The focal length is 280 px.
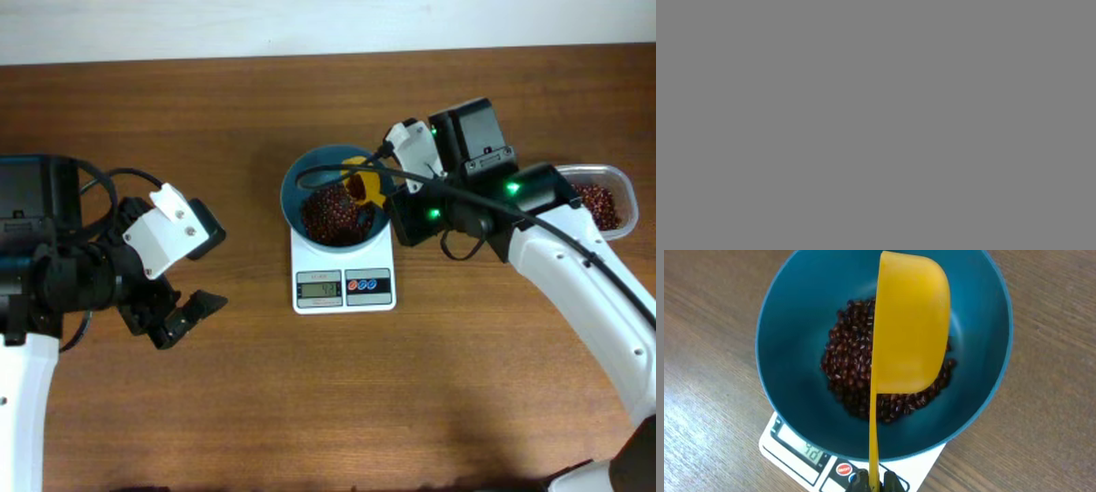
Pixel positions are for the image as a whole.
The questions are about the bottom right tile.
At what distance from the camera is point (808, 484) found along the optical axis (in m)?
0.262

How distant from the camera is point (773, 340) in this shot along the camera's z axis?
0.211 m

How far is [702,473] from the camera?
30.4 cm

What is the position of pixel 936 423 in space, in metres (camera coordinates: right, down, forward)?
(0.041, 0.039, 0.209)

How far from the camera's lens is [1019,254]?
279mm

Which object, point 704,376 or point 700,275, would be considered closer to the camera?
point 704,376

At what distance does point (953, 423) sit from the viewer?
0.586 ft

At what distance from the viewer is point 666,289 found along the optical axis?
0.363 meters

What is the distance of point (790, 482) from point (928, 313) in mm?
240

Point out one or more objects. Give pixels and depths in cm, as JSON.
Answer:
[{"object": "bowl", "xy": [790, 321], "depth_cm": 22.7}, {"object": "yellow scoop", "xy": [908, 321], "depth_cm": 11.8}]

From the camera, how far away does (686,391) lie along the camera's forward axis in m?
0.328

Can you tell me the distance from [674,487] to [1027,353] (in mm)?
395

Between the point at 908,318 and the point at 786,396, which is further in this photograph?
the point at 786,396

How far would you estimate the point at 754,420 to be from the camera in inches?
11.91

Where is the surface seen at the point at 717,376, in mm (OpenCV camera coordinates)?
(-187, 7, 323)

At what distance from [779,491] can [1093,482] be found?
0.287 m

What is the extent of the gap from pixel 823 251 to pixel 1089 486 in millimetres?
285

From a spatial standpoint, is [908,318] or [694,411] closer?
[908,318]
